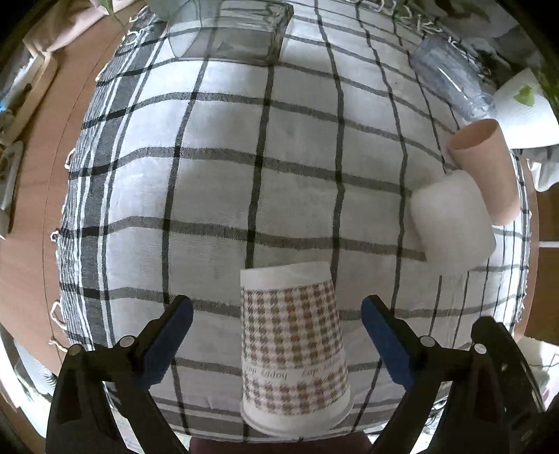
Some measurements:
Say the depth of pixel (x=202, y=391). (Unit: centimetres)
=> 13.6 cm
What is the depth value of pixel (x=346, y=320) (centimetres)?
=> 14.9 cm
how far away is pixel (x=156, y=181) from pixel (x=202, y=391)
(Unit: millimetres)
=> 169 mm
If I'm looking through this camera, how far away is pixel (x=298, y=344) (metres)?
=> 0.088 m
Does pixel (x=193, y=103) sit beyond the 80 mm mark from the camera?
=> yes
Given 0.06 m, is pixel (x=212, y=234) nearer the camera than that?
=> no
